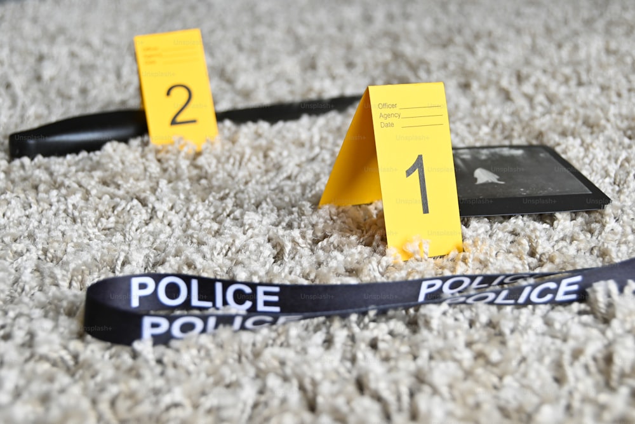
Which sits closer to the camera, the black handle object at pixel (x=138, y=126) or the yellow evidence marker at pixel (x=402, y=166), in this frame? The yellow evidence marker.
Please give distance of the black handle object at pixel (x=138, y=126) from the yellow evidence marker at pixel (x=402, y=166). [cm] 23cm.
